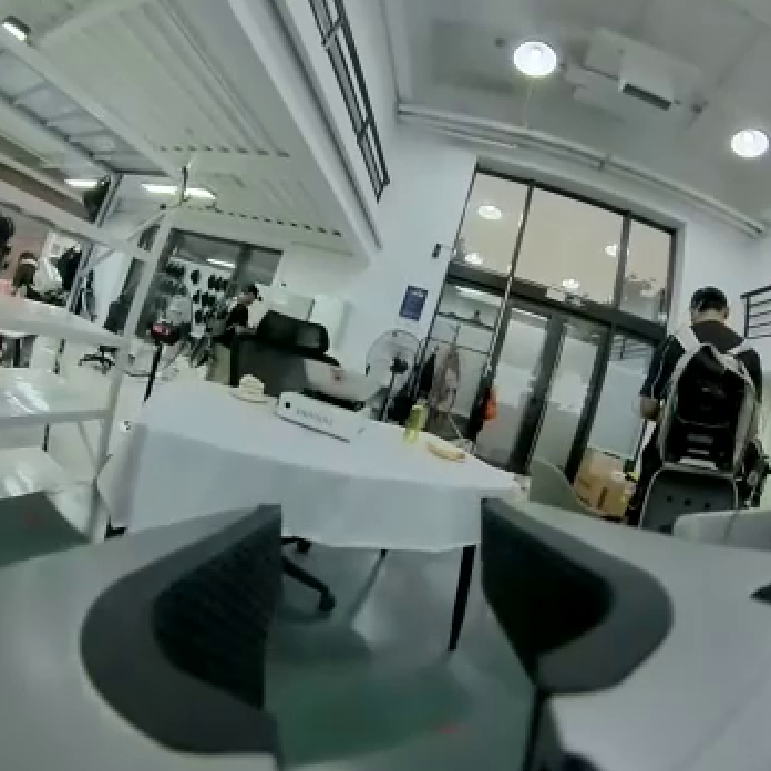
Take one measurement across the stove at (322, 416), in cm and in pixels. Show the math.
Real size ≈ 28.1 cm
Opposite edges: (278, 402), (362, 430)
Size in the image = √((362 − 278)² + (430 − 402)²) = 89 px
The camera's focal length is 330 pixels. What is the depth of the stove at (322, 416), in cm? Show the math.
Distance from the camera = focal length × real size ÷ size in the image = 330 × 28.1 ÷ 89 = 104.2 cm
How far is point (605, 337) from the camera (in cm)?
435.0
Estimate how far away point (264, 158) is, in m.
2.898
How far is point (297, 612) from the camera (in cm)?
102.6
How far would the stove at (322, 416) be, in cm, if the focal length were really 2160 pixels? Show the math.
Distance from the camera = focal length × real size ÷ size in the image = 2160 × 28.1 ÷ 89 = 682.0 cm
